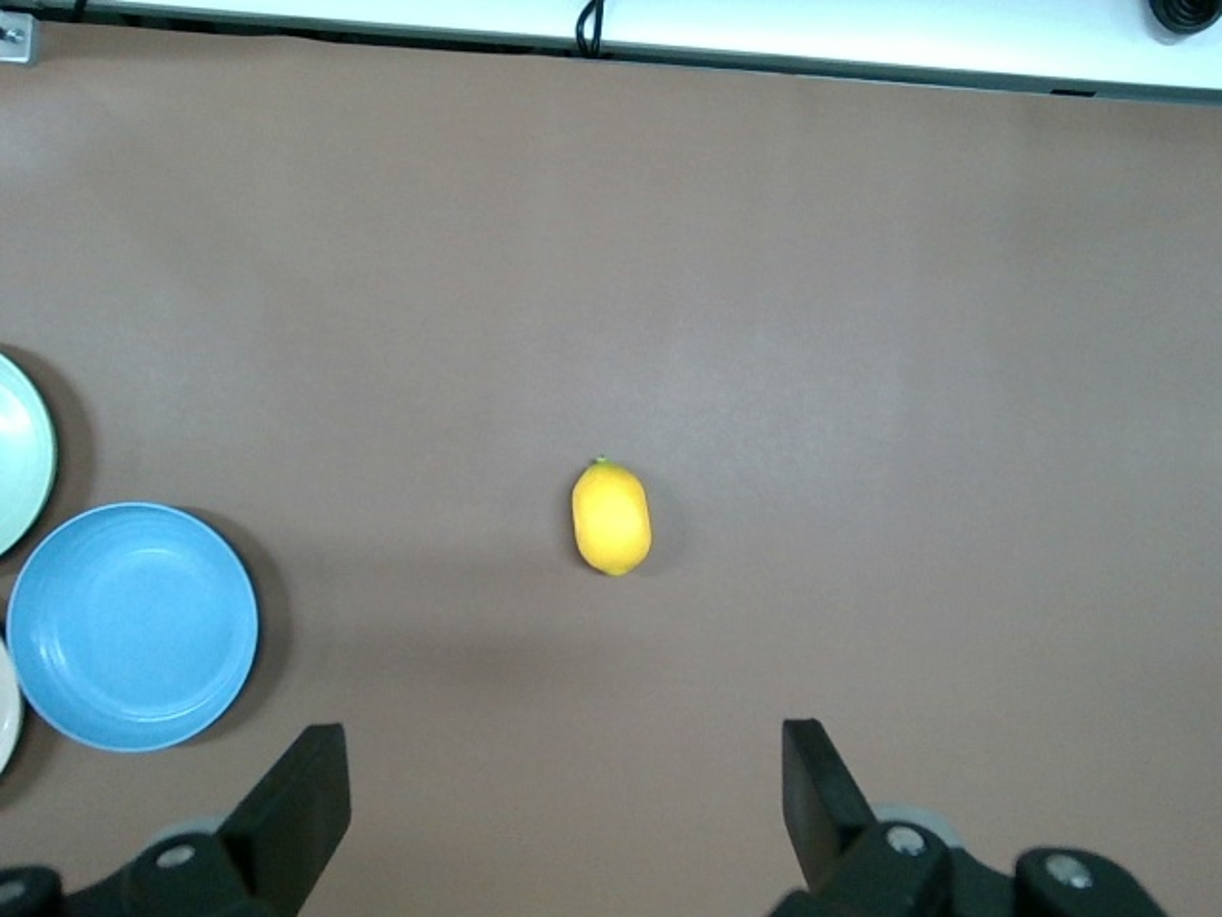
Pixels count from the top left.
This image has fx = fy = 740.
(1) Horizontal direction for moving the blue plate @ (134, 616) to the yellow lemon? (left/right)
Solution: Right.
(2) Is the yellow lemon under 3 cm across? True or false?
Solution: False.
